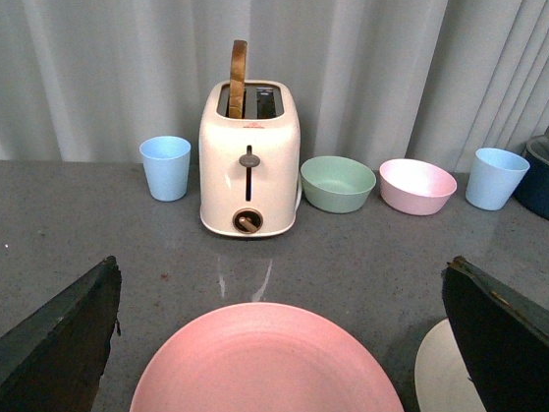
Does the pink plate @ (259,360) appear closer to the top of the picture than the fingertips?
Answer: no
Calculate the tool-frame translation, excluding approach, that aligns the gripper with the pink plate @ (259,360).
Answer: right 0.006 m; down 0.279 m
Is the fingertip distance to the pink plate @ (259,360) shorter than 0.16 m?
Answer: no
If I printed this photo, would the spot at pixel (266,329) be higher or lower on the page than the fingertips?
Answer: lower
